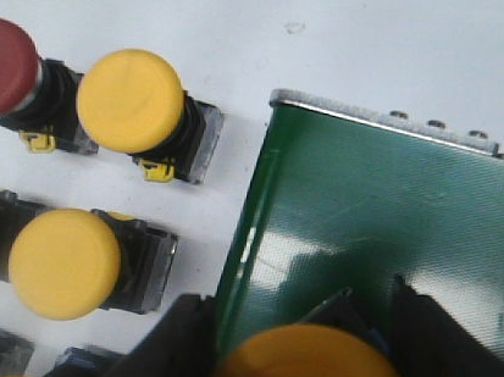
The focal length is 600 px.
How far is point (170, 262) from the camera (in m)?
0.275
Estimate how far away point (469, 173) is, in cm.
20.0
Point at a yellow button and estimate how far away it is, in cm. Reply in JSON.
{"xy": [65, 255], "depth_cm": 20.4}
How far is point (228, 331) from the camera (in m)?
0.201
